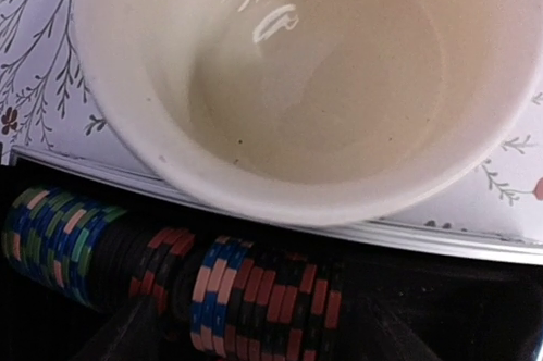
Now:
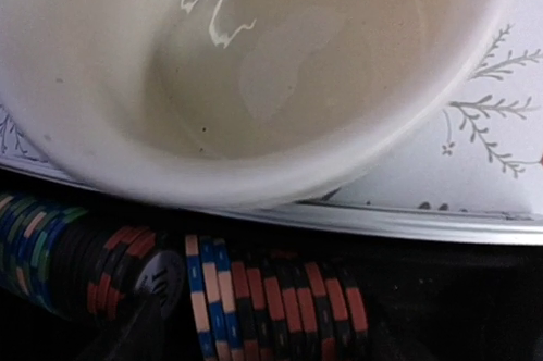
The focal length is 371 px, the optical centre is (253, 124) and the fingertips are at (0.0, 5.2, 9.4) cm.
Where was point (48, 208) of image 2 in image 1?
[87, 205]
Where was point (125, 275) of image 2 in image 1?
[169, 273]
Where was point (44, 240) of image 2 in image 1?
[86, 237]
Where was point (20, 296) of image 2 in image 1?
[50, 287]
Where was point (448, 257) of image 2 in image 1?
[447, 269]
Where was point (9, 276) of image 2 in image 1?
[43, 269]
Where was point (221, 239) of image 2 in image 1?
[250, 243]
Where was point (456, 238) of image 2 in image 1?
[454, 253]
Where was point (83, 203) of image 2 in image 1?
[120, 203]
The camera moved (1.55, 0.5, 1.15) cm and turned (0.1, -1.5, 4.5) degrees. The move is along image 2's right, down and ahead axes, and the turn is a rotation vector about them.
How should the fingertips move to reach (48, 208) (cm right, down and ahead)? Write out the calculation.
In image 1: (87, 205)
Lens distortion: too large to triangulate
Depth by eye ≈ 10.6 cm
Right of the camera ≈ -6.7 cm
Down from the camera ≈ 2.7 cm
From the fingertips = (right, down, depth) - fingertips = (-6.7, 2.7, 10.6) - (0.0, 5.2, 9.4) = (-6.7, -2.5, 1.2) cm
Between the fingers? no
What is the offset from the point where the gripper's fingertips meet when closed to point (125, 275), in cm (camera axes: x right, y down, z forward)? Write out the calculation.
In image 1: (169, 273)
Lens distortion: too large to triangulate
Depth by eye ≈ 9.0 cm
Right of the camera ≈ -3.4 cm
Down from the camera ≈ 4.1 cm
From the fingertips = (right, down, depth) - fingertips = (-3.4, 4.1, 9.0) - (0.0, 5.2, 9.4) = (-3.4, -1.1, -0.4) cm
Between the fingers? maybe
